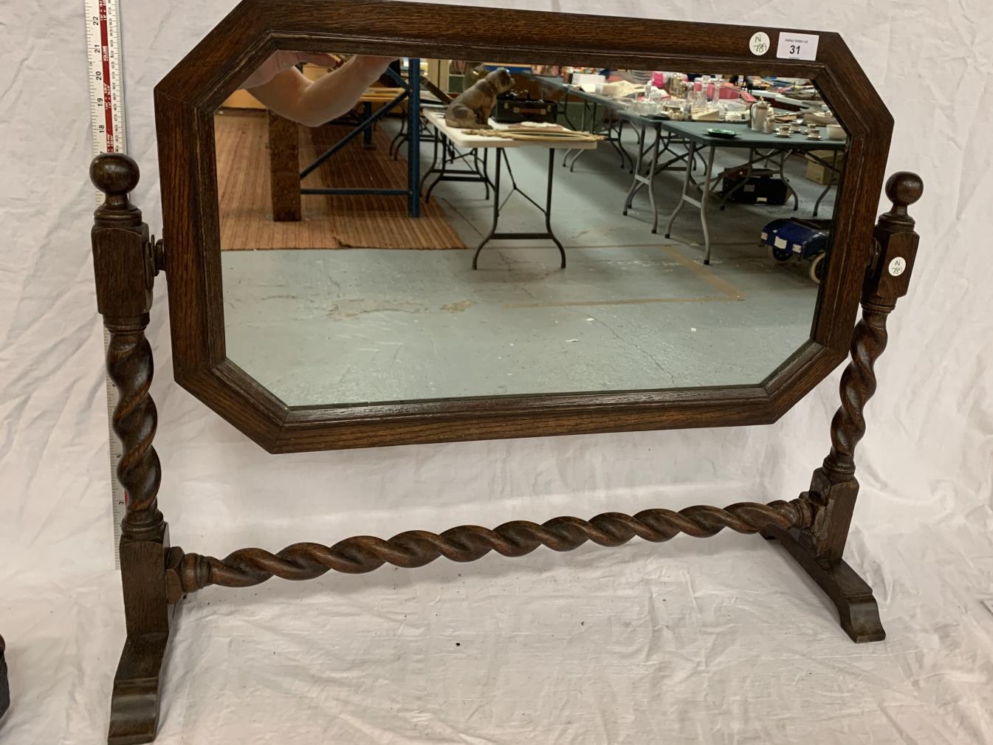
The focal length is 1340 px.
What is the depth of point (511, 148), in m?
1.261
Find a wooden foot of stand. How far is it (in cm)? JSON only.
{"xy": [837, 588], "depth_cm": 136.2}
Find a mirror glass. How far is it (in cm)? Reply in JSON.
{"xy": [516, 228], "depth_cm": 128.4}
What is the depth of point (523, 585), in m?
1.386
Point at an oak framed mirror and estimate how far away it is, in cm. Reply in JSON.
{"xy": [487, 292], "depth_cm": 129.8}
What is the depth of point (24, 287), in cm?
124.1
